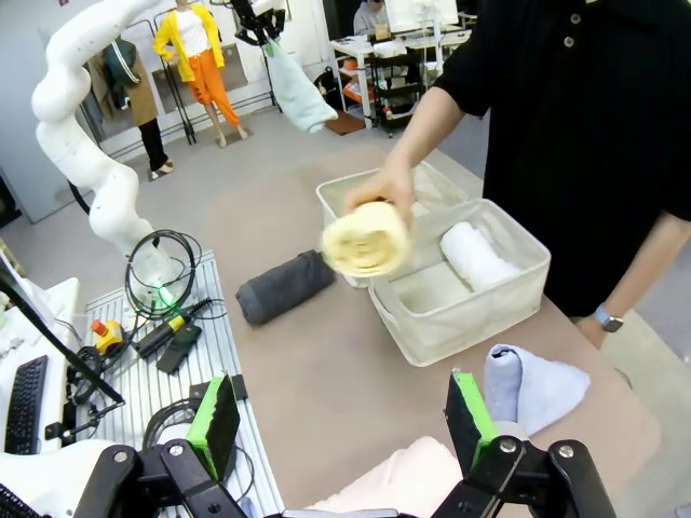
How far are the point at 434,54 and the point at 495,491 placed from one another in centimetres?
362.7

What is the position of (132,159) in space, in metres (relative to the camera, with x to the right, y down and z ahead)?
(-2.462, -1.239, 3.928)

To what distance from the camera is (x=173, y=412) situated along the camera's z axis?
792 millimetres

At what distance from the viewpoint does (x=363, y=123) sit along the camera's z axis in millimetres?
3510

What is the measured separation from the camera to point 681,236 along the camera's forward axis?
48.1 centimetres

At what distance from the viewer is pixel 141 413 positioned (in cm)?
81.8

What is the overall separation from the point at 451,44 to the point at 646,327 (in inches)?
107.45

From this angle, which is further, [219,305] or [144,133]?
[144,133]

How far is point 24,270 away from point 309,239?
11.058ft

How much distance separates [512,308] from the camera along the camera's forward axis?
25.19 inches

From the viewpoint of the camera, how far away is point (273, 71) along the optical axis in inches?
31.73

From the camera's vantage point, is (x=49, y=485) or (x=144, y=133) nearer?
(x=49, y=485)

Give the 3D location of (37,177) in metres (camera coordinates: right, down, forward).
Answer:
(-3.308, -0.957, 3.179)

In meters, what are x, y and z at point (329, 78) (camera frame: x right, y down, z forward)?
(-0.166, -1.901, 3.636)

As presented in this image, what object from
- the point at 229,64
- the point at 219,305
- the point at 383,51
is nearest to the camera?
the point at 219,305

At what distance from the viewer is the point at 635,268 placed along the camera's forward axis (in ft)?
1.859

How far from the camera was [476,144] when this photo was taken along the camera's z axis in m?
2.982

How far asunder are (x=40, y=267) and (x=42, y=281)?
26.3 centimetres

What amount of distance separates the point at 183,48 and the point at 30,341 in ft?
9.820

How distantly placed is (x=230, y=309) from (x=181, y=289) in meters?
0.342

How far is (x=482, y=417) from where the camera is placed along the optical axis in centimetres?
10.5

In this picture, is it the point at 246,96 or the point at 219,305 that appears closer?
the point at 219,305

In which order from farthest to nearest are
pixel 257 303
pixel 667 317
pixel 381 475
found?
pixel 667 317
pixel 257 303
pixel 381 475
